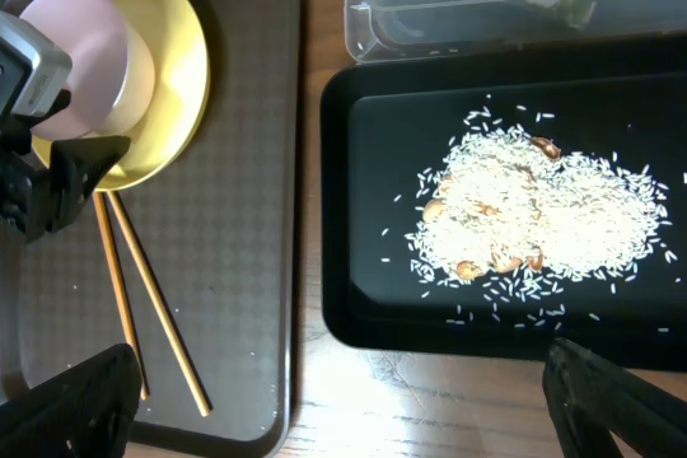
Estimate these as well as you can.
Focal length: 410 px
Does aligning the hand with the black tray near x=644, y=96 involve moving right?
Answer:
yes
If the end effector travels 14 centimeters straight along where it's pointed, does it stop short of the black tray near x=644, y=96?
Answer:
yes
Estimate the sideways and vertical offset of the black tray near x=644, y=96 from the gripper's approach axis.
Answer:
right 19.5 centimeters, then up 3.9 centimeters
